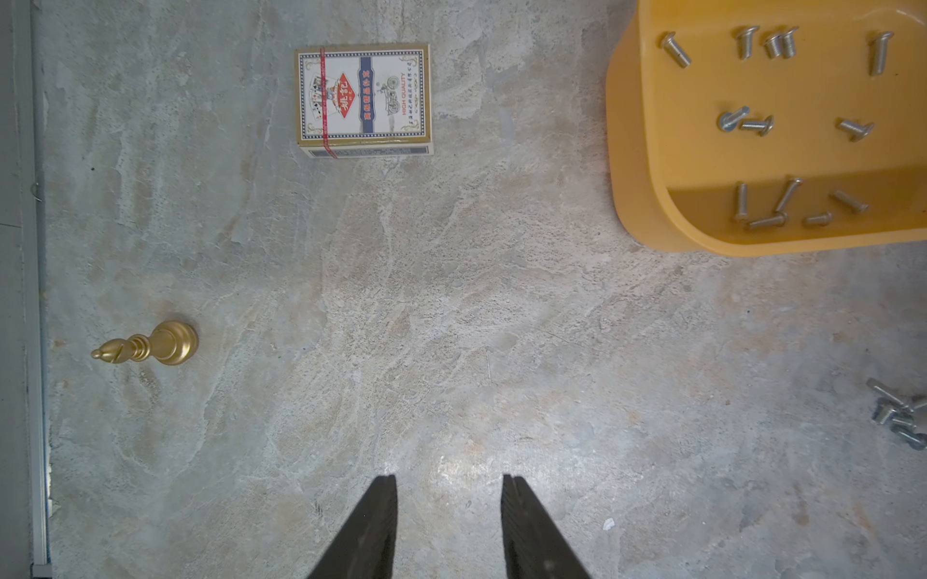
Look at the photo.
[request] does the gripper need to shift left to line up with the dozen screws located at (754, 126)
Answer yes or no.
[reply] no
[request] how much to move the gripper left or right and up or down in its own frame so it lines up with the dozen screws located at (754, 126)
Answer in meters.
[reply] The sideways and vertical offset from the gripper's axis to the dozen screws located at (754, 126) is 0.201 meters right and 0.089 meters up.
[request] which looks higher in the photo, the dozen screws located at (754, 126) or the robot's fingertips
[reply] The dozen screws located at (754, 126) is higher in the photo.
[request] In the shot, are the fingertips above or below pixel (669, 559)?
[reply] The fingertips appear above pixel (669, 559) in the shot.
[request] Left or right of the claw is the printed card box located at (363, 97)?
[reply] Going by the photo, left.
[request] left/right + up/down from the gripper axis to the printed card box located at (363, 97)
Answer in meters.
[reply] It's 0.056 meters left and 0.105 meters up in the gripper's frame.
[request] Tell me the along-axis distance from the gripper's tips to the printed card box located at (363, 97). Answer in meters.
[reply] Approx. 0.178 meters.
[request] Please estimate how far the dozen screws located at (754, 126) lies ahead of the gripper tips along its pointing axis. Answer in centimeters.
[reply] The dozen screws located at (754, 126): 17.8 centimeters.
